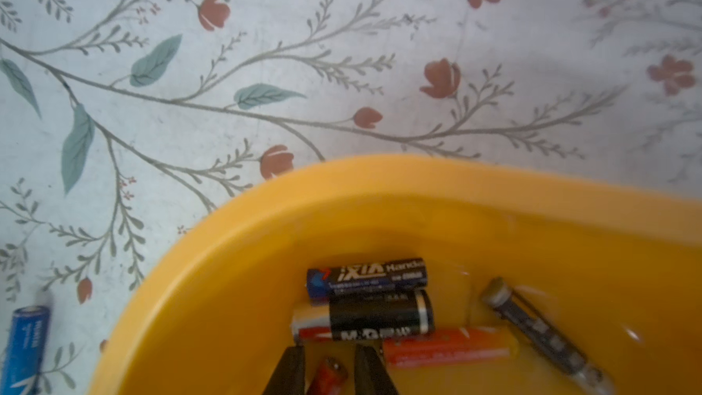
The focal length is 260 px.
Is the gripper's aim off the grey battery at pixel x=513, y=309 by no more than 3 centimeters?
nope
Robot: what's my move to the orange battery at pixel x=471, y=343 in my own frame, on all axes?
You'd move 4.8 centimeters to the right, 1.1 centimeters up and 0.0 centimeters back.
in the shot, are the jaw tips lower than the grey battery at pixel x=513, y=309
Yep.
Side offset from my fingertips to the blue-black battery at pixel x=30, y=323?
My estimate is 13.2 centimeters to the left.
